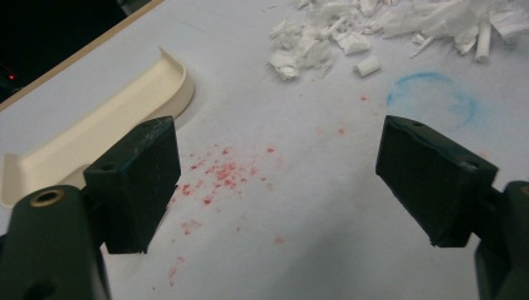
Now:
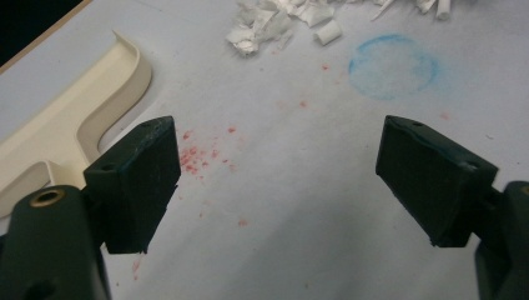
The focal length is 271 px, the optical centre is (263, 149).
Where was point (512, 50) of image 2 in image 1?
out of view
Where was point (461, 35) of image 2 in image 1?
[500, 78]
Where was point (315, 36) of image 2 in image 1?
[354, 68]
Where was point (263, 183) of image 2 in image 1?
[301, 203]
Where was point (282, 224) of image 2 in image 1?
[319, 245]
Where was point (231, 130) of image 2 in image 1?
[270, 150]
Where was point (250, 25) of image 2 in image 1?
[290, 51]
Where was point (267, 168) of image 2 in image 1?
[305, 189]
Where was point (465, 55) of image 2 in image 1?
[505, 98]
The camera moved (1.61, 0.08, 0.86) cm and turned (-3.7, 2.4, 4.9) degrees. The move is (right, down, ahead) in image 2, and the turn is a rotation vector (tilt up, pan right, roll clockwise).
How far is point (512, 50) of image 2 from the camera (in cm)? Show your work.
Match in image 1: out of view, so can't triangulate
Estimated depth ~ 13.2 cm
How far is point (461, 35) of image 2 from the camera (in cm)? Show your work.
Match in image 1: (500, 78)
Lens distortion: small
Without the rotation = (500, 78) rotated by (3.7, -2.4, -4.9) degrees = (478, 42)
Shift in x = 478 - 461 = 17 px
Pixels from centre = 478 - 263 = 215 px
Depth = (focal length * move right - pixels from centre * move ahead) / shift = (271 * 1.61 - 215 * 0.86) / 17 = (436.31 - 184.9) / 17 = 251.41 / 17 = 14.8 cm
